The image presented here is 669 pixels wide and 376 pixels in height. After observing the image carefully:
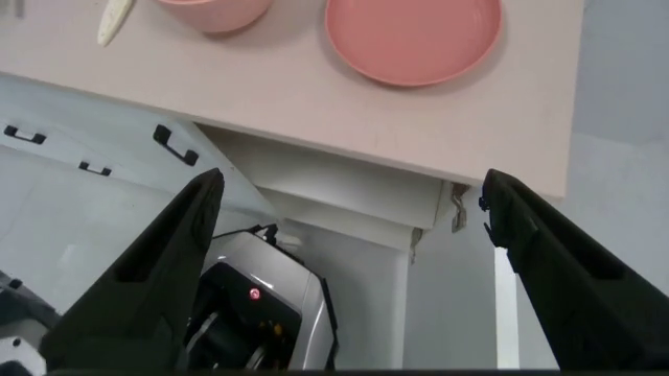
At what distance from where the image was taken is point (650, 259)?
930mm

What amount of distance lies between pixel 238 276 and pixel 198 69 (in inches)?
24.24

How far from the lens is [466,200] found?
389 mm

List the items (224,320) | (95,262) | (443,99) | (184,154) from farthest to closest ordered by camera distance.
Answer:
(95,262)
(224,320)
(184,154)
(443,99)

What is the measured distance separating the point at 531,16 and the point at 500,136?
0.135 metres

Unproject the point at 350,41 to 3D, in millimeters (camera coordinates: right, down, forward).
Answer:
(21, -147, 340)

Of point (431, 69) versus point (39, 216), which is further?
point (39, 216)

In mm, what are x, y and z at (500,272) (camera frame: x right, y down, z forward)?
(141, 70, 280)

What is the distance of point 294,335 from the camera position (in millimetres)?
810

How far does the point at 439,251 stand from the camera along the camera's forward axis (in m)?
0.518

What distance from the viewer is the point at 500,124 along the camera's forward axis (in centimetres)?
29.4

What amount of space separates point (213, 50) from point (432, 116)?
9.25 inches

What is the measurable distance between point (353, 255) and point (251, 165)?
0.456 m

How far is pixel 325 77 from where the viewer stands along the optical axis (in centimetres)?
33.0

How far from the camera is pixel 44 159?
1.274 meters

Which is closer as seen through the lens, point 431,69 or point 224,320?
point 431,69

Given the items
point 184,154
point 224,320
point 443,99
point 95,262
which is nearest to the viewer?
point 443,99

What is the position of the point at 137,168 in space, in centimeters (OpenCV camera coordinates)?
(-49.0, -4.9, 86.6)

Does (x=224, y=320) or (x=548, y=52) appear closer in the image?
(x=548, y=52)

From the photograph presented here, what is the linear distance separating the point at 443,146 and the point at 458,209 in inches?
5.81

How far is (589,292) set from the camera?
73 mm

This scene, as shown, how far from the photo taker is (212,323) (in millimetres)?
834

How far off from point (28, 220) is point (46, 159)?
9.17 inches
